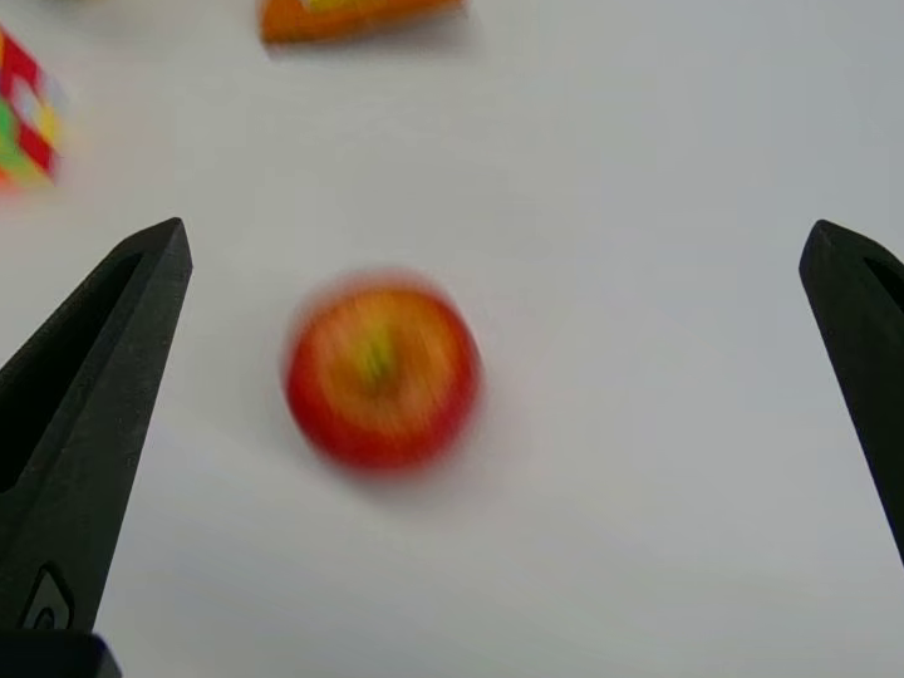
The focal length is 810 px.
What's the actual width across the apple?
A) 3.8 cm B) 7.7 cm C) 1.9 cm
B
